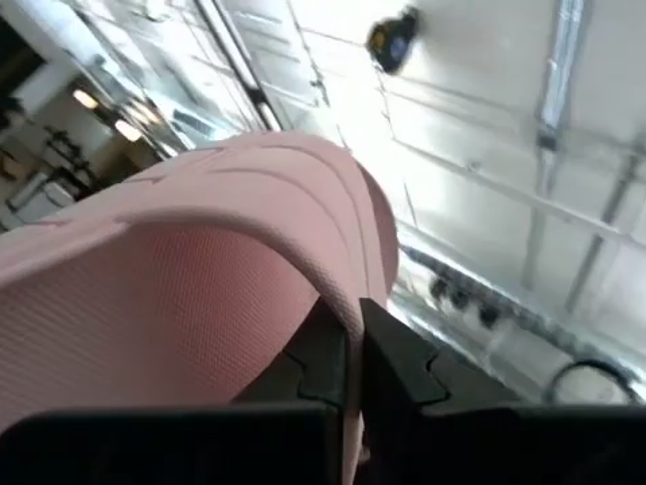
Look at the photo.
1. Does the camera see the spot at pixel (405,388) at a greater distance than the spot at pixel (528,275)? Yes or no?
no
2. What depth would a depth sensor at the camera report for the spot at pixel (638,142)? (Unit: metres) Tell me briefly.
That's 2.05 meters.
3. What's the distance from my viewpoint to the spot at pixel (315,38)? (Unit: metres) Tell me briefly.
Depth: 2.96 meters.
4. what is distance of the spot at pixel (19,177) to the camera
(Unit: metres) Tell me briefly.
4.36 meters, roughly.
